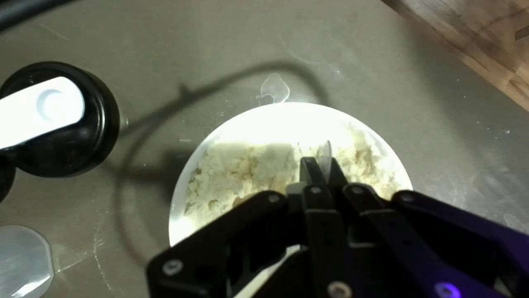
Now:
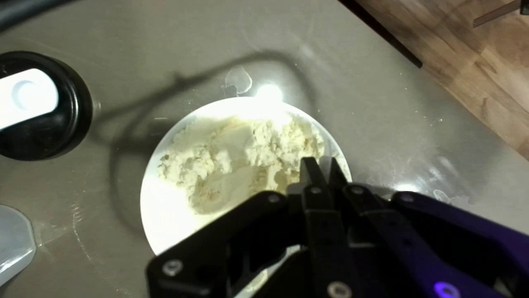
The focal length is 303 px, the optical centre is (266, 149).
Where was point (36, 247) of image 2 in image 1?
[54, 274]
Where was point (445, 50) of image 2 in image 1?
[477, 69]
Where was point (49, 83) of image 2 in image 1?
[76, 92]
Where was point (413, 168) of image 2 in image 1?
[478, 188]
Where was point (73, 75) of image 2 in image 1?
[102, 87]
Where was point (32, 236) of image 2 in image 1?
[50, 261]
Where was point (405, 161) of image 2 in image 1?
[467, 179]
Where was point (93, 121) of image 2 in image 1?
[120, 135]
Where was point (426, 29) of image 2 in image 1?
[455, 48]
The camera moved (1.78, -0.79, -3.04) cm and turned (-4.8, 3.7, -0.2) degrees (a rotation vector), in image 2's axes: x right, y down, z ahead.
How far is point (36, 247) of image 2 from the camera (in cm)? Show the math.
Same point in image 1: (54, 274)
Lens distortion: small
Without the rotation = (54, 274) rotated by (4.8, -3.7, 0.2) degrees = (30, 250)
Shift in x = 30 - 36 = -6 px, too small to triangulate
Depth by eye: about 29.3 cm
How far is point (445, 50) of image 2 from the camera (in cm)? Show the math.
Same point in image 1: (477, 69)
Lens distortion: small
Without the rotation = (477, 69) rotated by (4.8, -3.7, 0.2) degrees = (454, 46)
Shift in x = 454 - 445 = 9 px, too small to triangulate
Depth by eye: about 127.5 cm
